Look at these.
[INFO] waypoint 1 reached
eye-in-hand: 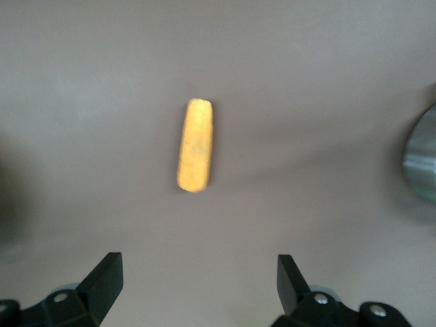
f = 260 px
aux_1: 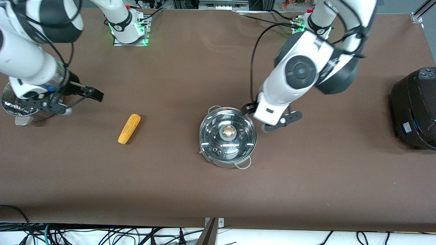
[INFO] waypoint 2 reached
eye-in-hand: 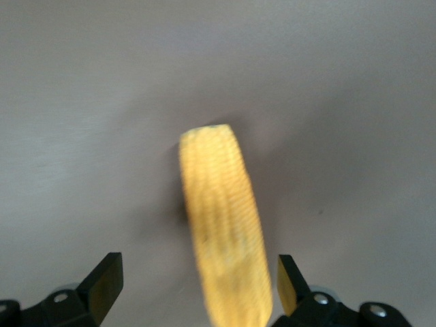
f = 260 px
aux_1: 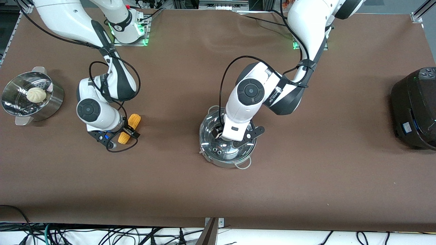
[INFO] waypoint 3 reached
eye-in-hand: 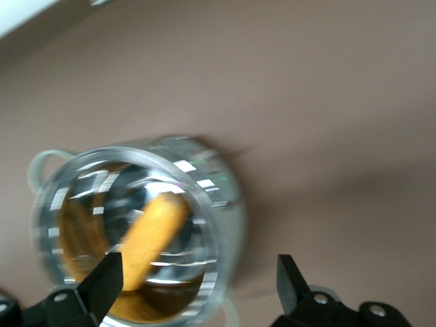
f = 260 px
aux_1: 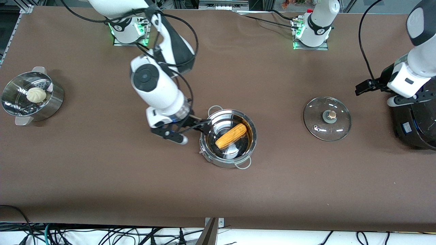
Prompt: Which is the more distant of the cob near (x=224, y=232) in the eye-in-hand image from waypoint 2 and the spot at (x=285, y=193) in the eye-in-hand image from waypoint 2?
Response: spot at (x=285, y=193) in the eye-in-hand image from waypoint 2

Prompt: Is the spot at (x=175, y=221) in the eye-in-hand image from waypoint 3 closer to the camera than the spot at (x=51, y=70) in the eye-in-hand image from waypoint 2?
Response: no

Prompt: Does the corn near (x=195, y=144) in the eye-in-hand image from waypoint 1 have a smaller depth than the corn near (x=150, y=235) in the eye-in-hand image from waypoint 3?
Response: no

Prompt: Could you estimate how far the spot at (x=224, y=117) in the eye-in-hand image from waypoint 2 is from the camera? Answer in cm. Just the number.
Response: 20.3

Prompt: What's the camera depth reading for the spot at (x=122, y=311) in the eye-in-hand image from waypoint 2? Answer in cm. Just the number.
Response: 22.0

